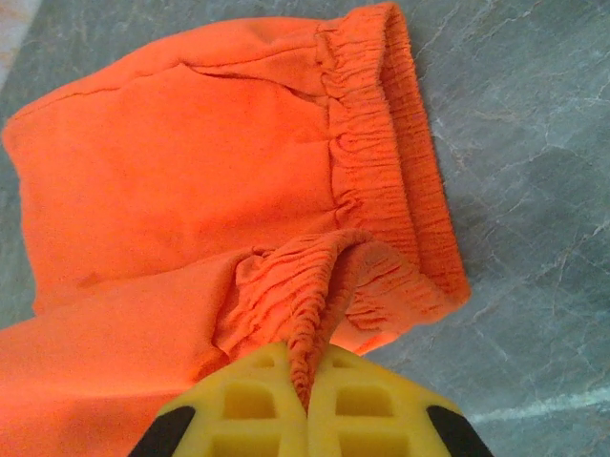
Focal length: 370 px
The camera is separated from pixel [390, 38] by 19.9 cm.
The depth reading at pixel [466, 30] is 18.5 cm.
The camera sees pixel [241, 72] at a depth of 24.0 cm.
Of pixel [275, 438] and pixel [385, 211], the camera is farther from pixel [385, 211].
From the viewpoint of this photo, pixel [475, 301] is 19.9 cm away.
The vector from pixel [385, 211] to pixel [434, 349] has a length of 8.7 cm.
